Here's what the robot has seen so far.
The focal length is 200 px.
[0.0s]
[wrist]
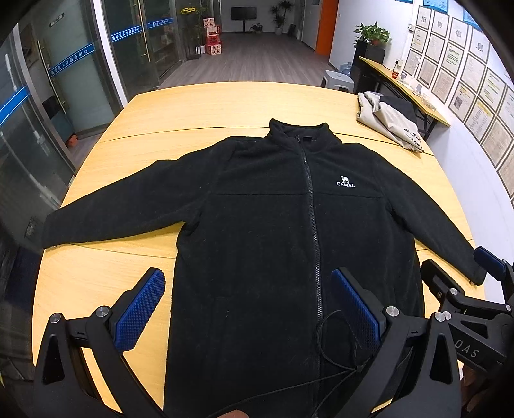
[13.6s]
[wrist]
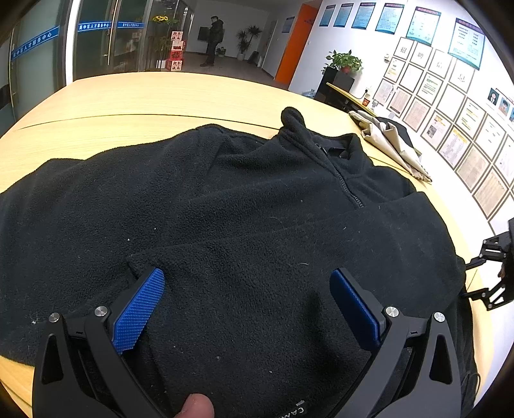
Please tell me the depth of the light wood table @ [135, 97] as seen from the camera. 0.312 metres
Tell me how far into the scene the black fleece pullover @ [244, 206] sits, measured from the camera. 0.165 metres
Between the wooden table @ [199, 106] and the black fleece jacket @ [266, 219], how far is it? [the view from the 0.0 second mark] 0.527 metres
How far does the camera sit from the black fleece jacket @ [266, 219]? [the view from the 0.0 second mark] 0.386 metres
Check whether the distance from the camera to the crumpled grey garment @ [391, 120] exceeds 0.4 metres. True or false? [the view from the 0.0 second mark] True
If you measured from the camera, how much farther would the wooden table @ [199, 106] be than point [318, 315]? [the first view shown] 0.347 metres
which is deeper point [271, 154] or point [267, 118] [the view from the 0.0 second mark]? Point [267, 118]
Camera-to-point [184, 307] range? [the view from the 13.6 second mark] 0.108 metres
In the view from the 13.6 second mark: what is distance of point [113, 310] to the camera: 0.062 metres
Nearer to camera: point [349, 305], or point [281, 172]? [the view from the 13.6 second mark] Point [349, 305]
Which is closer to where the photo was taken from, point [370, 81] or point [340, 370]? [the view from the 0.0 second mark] Point [340, 370]
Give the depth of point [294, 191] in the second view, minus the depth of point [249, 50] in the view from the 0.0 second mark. -3.554 metres
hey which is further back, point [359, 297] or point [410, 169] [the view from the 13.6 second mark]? Point [410, 169]
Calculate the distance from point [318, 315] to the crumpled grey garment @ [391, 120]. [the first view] 0.743 metres
